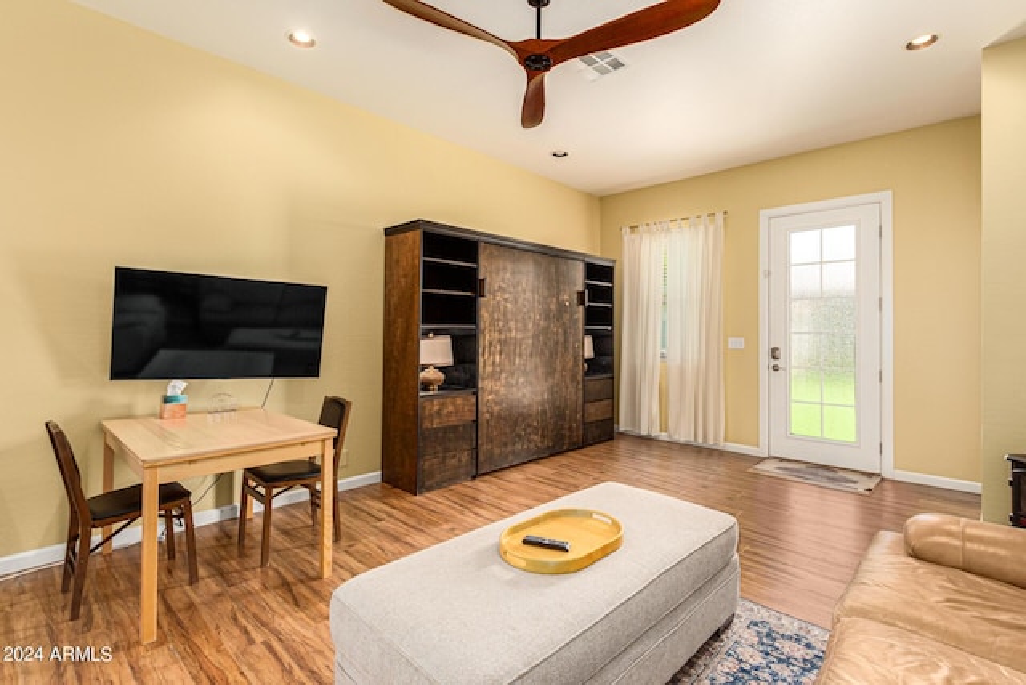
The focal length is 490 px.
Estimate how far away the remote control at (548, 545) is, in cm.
166.0
